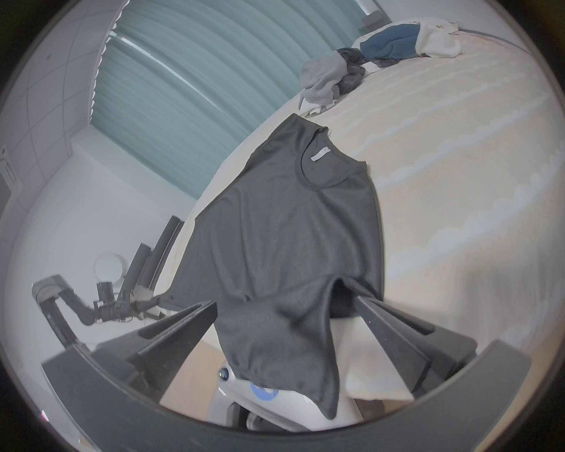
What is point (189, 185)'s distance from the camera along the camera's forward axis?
7.790ft

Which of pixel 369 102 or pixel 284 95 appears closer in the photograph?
pixel 369 102

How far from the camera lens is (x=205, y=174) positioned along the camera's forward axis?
7.065ft

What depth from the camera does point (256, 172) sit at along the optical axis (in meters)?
0.379

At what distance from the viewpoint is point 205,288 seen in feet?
0.838

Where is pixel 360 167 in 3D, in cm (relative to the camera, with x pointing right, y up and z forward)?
(8.5, 6.4, 14.8)

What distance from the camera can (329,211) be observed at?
0.486ft

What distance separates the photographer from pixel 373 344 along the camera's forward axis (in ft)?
0.237

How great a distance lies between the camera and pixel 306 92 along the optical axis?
314 millimetres

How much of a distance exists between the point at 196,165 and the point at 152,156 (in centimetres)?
78.0

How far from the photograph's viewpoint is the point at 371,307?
70 millimetres

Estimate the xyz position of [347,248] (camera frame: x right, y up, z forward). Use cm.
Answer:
(5.1, -1.7, 11.3)

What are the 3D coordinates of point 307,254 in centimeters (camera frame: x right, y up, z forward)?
(2.5, -2.7, 14.4)

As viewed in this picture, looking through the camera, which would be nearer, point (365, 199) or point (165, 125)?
point (365, 199)

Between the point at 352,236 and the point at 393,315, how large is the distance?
0.214 feet

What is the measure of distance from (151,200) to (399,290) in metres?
2.847

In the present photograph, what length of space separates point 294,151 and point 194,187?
8.841ft

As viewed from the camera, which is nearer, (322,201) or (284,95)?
(322,201)

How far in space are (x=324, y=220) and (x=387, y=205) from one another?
60 mm

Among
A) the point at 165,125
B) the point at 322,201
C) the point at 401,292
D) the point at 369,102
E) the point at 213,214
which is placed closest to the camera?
the point at 401,292

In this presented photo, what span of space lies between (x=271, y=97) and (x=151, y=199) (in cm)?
223.2

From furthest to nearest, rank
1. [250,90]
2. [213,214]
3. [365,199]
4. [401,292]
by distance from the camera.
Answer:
1. [250,90]
2. [213,214]
3. [365,199]
4. [401,292]

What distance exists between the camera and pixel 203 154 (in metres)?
1.857
